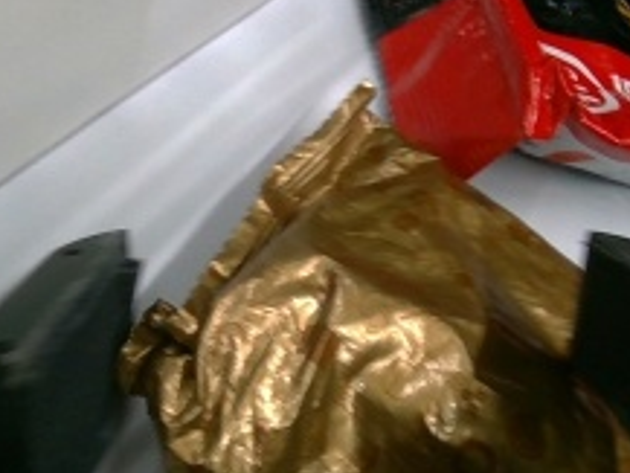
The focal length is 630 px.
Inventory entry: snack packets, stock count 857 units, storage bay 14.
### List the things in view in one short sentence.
There is a gold packet, a red packet with white markings, a pale surface and two dark gripper fingers.

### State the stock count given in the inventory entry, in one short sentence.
The stock count is 857 units.

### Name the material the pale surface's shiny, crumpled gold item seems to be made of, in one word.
Foil

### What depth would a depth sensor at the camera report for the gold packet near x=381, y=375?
7.9 cm

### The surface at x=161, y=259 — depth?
11.4 cm

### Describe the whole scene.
A crumpled, shiny gold packet lies on a pale surface, between two dark gripper fingers at the left and right edges. A red packet with white markings and some black parts is partly visible at the top right. The view is close up and slightly blurry.

